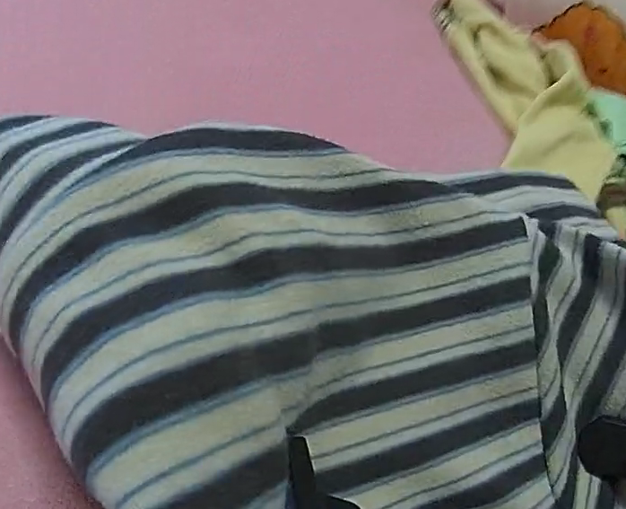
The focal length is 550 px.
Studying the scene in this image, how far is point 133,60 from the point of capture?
313 millimetres

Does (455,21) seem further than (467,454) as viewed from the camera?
Yes

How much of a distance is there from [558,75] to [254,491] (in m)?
0.541

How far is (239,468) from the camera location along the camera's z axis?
0.091 m

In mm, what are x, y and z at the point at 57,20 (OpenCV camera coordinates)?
(-163, -162, 319)

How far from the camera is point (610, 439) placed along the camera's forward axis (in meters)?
0.176

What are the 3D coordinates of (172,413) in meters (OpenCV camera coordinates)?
(-0.024, 0.028, 0.092)

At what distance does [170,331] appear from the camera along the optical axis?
4.02 inches

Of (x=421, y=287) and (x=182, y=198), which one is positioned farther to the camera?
(x=421, y=287)

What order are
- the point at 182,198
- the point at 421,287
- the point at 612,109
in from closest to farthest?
1. the point at 182,198
2. the point at 421,287
3. the point at 612,109

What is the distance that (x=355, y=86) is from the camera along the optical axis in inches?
15.76

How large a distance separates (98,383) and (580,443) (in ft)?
0.561

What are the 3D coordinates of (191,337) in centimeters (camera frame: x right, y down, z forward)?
(-2.3, 1.6, 10.3)

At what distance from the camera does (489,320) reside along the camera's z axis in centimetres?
16.6

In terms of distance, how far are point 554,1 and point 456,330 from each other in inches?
29.10

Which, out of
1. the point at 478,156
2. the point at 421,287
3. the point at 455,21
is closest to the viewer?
the point at 421,287

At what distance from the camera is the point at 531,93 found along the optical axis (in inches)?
19.10

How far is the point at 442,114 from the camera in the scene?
1.417 feet

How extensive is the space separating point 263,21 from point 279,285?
35.8 centimetres

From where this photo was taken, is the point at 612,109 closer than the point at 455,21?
Yes

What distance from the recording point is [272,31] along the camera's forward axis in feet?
1.360

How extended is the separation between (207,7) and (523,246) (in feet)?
1.097

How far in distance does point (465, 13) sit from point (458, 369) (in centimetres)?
58.2
